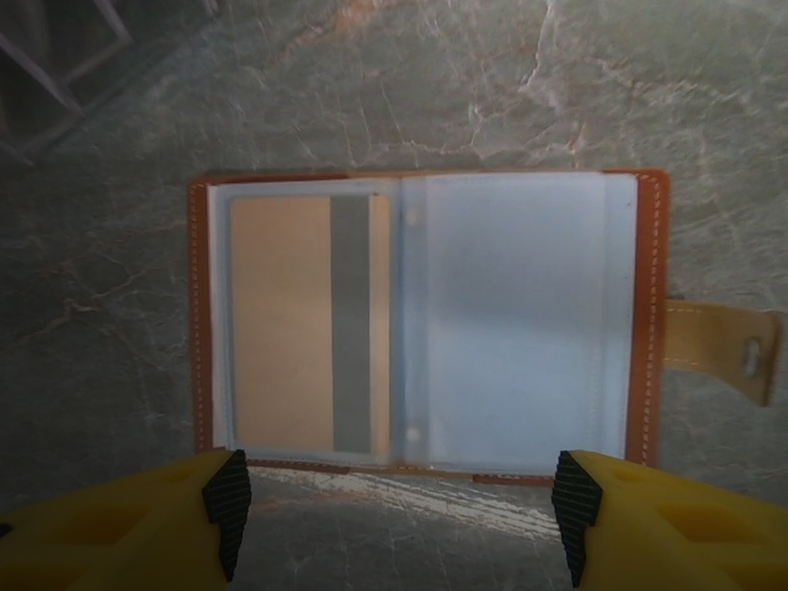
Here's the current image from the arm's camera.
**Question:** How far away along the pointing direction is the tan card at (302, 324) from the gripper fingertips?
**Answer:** 7.2 cm

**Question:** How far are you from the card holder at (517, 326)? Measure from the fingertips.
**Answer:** 7.7 cm

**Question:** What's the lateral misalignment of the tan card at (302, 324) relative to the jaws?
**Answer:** left by 3.3 cm

